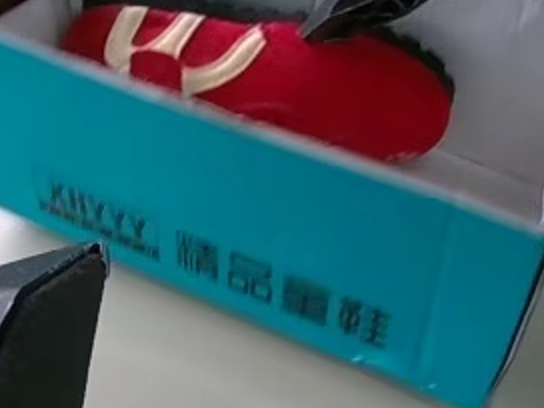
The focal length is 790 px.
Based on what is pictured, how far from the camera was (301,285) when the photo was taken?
0.24 m

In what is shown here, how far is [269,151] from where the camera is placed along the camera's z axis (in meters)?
0.22

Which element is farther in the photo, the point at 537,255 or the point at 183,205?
the point at 183,205

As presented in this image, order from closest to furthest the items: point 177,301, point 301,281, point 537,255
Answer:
point 537,255
point 301,281
point 177,301

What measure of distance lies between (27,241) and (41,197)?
1.60 inches

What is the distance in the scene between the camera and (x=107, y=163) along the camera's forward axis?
0.832 feet

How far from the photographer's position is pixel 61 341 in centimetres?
8.5

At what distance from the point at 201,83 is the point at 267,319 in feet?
0.31

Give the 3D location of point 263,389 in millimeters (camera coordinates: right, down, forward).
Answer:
(-3, 63, 269)

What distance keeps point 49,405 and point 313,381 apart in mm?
198

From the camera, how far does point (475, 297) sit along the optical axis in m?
0.21

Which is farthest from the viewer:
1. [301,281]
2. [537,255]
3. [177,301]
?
[177,301]

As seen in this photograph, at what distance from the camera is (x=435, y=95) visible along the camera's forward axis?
302mm

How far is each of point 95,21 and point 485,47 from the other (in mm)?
153

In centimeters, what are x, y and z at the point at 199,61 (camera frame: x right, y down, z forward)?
(-2.8, -5.4, 30.2)

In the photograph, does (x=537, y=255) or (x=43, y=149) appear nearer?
(x=537, y=255)

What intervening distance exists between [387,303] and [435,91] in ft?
0.34

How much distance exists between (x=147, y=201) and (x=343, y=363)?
0.09 meters

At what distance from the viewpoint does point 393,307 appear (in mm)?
232

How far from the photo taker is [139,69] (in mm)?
305

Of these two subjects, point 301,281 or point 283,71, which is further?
point 283,71

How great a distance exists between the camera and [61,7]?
0.32 meters

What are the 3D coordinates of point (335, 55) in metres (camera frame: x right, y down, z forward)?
(0.024, -0.056, 0.299)
